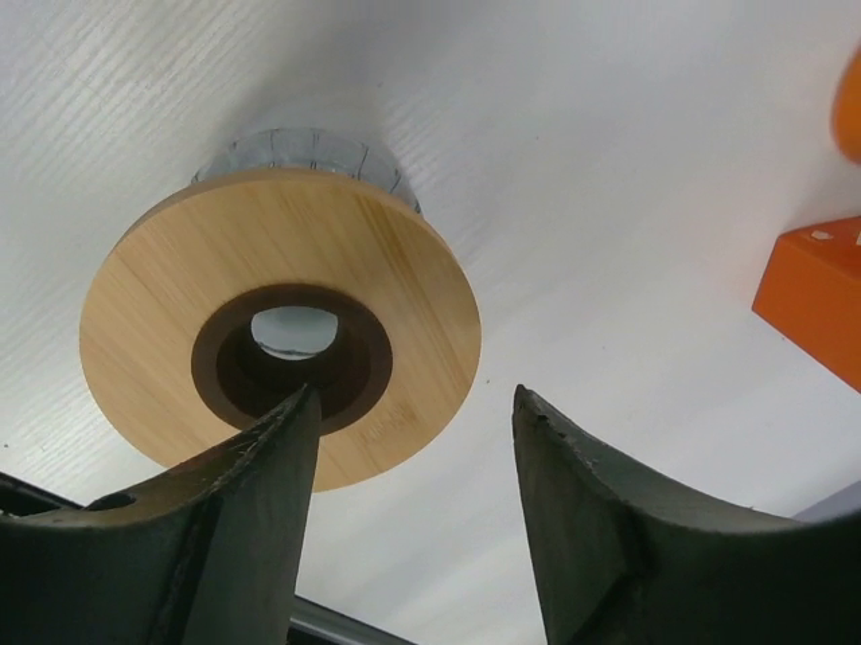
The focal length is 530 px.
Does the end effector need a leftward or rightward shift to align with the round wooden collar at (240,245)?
left
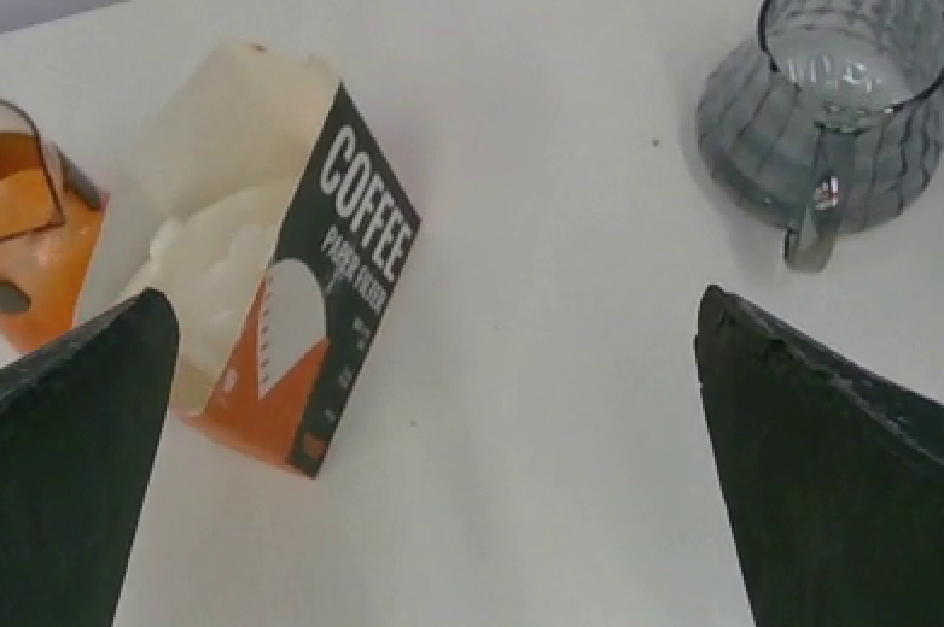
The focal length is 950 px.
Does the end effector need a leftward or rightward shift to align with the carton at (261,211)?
left
